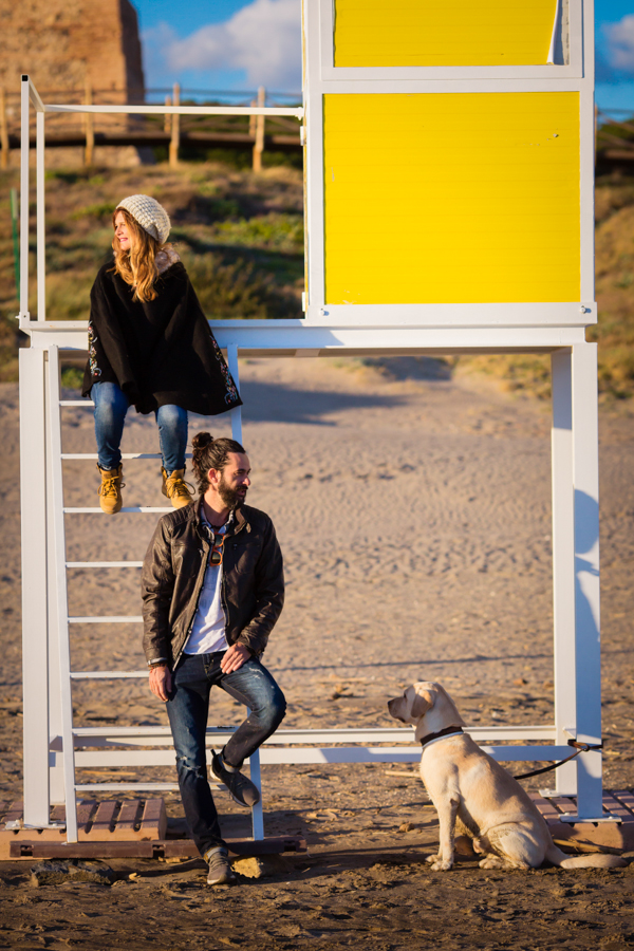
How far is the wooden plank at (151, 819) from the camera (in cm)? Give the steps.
Endpoints: (157, 798), (152, 840)
True size ≈ 22.6 cm
Size in pixels = √((157 - 152)² + (840 - 798)²) = 42 px
Focal length ≈ 1790 px
Depth = focal length × true size / size in pixels = 1790 × 22.6 / 42 = 963.2 cm
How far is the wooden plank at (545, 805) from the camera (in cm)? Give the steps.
Endpoints: (534, 792), (556, 820)
True size ≈ 19.5 cm
Size in pixels = √((556 - 534)² + (820 - 792)²) = 36 px
Depth = focal length × true size / size in pixels = 1790 × 19.5 / 36 = 969.6 cm
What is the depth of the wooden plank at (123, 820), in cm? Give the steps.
Endpoints: (125, 800), (125, 840)
True size ≈ 21.4 cm
Size in pixels = 840 - 800 = 40 px
Depth = focal length × true size / size in pixels = 1790 × 21.4 / 40 = 957.6 cm
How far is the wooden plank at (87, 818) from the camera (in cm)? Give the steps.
Endpoints: (86, 800), (86, 833)
True size ≈ 18.3 cm
Size in pixels = 833 - 800 = 33 px
Depth = focal length × true size / size in pixels = 1790 × 18.3 / 33 = 992.6 cm
